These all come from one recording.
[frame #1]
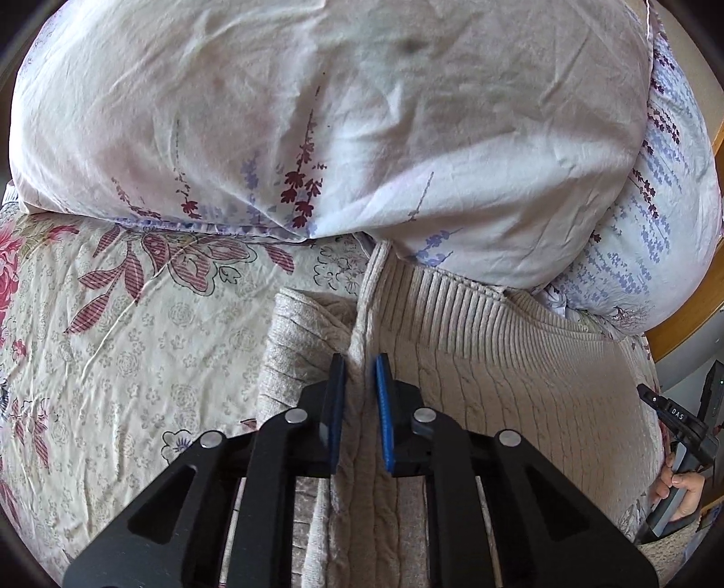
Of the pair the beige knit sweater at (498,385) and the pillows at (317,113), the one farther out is the beige knit sweater.
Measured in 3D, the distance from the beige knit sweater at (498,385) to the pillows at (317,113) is 0.183 m.
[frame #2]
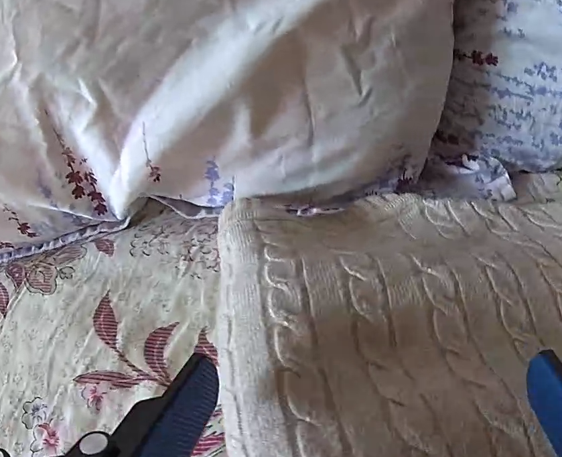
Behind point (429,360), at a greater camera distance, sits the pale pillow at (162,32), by 0.053 m.
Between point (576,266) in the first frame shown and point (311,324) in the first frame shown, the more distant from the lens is point (576,266) in the first frame shown.
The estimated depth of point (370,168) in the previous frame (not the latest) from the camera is 0.113 m.
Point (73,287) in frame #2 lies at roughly 0.244 m from the camera.
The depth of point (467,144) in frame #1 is 0.104 m.
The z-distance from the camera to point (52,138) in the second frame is 0.209 m.
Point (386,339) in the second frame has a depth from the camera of 0.138 m.
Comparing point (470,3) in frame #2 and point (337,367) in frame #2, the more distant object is point (470,3) in frame #2.
